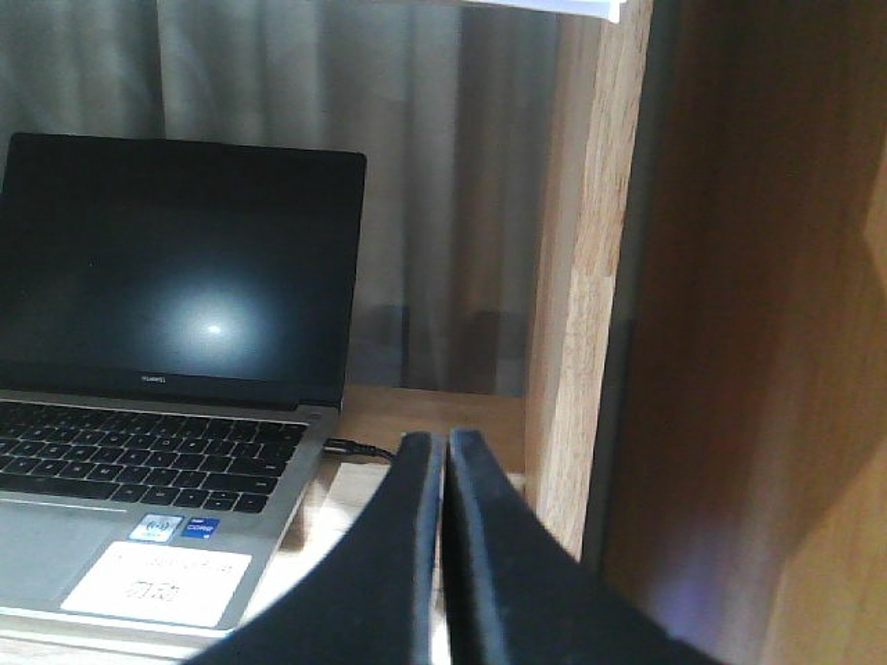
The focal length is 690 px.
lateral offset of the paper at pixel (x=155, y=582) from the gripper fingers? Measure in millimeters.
146 left
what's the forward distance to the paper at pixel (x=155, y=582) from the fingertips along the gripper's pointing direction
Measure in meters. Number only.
0.180
